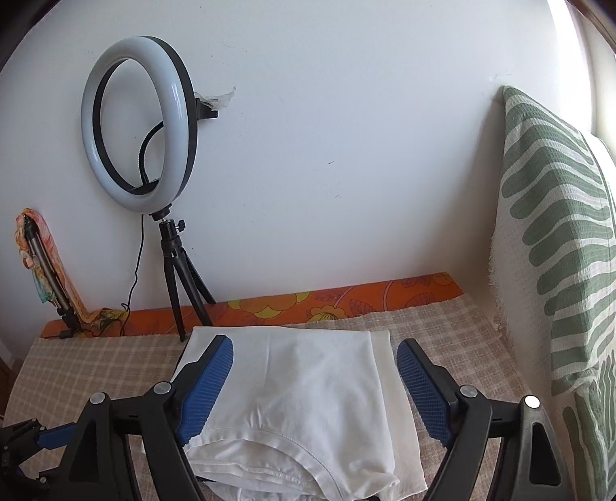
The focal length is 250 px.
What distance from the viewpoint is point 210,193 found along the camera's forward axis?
35.8cm

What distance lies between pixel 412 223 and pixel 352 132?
195mm

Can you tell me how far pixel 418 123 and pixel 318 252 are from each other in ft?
0.905

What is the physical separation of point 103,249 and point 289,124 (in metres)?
0.419

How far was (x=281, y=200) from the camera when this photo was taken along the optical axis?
1.238 feet

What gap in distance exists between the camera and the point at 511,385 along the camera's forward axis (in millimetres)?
228

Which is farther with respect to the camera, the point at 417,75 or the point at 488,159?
the point at 488,159

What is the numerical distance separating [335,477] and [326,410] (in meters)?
0.073

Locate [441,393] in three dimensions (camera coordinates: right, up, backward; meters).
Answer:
(0.045, -0.047, -0.064)

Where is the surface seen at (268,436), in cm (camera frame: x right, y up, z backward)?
(-3.9, -17.8, -18.9)

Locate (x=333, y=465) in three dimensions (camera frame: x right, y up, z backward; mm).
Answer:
(22, -192, -160)

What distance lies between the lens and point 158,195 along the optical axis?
26.0cm

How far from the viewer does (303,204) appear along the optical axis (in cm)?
38.5

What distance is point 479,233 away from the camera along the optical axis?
1.435 feet

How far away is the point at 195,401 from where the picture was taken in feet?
0.219

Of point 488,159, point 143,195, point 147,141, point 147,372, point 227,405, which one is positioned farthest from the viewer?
point 488,159

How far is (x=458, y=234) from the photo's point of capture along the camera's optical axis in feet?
1.438

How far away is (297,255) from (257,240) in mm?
74

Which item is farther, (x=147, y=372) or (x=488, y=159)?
(x=488, y=159)

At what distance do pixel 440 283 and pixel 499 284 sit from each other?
132 millimetres

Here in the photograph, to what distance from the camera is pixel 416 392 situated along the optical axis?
0.081m

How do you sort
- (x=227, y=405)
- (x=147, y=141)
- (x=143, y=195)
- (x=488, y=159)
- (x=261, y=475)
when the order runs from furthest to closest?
(x=488, y=159) → (x=143, y=195) → (x=147, y=141) → (x=227, y=405) → (x=261, y=475)

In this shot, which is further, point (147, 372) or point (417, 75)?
point (147, 372)
